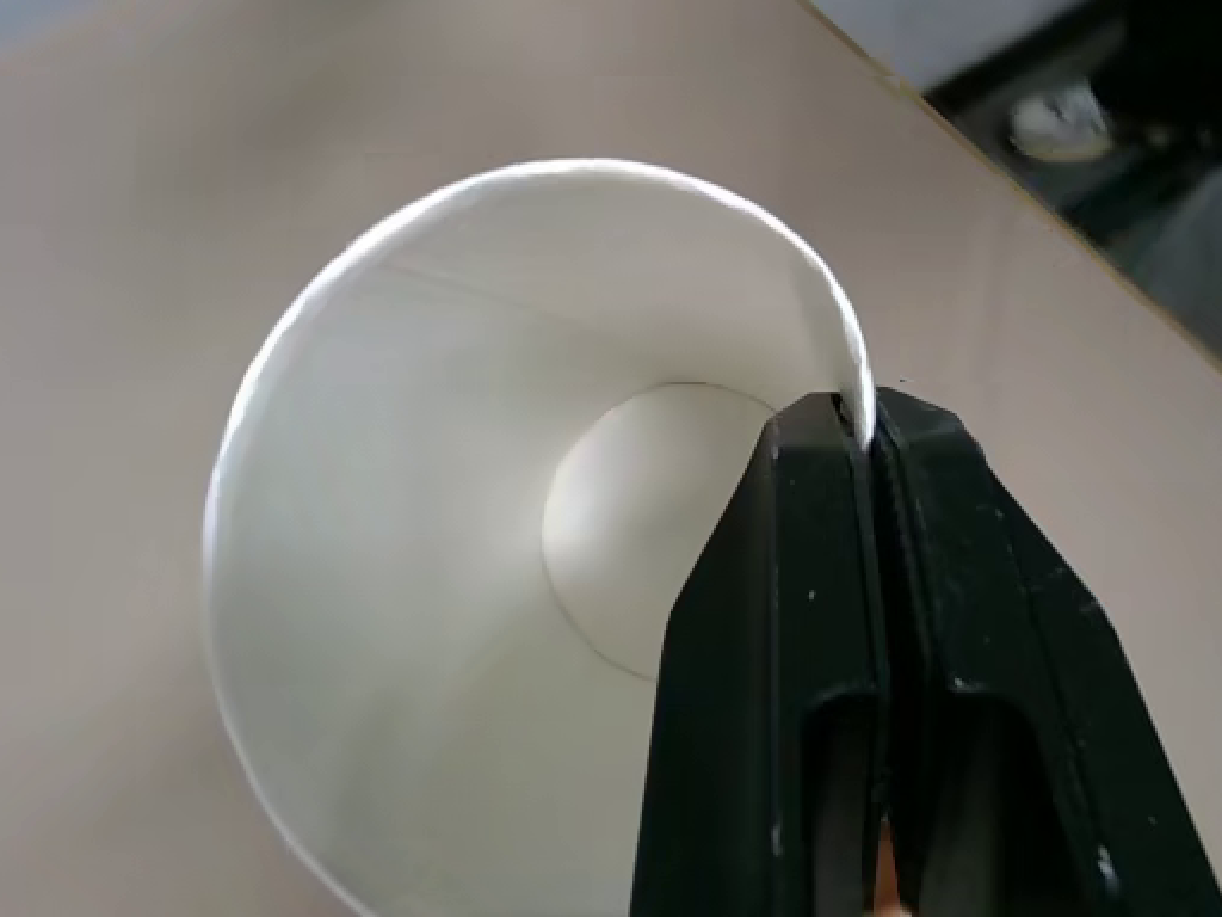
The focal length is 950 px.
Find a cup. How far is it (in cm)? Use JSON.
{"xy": [464, 488], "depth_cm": 13.0}
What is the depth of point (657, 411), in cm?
15.1
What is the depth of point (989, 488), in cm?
7.3
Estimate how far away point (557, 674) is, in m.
0.135
